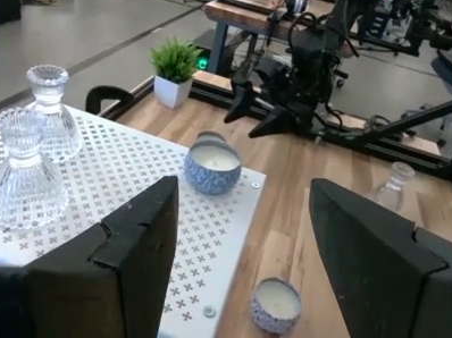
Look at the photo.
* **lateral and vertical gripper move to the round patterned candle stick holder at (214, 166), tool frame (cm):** left: 1 / down: 11
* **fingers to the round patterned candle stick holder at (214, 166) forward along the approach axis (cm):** 26
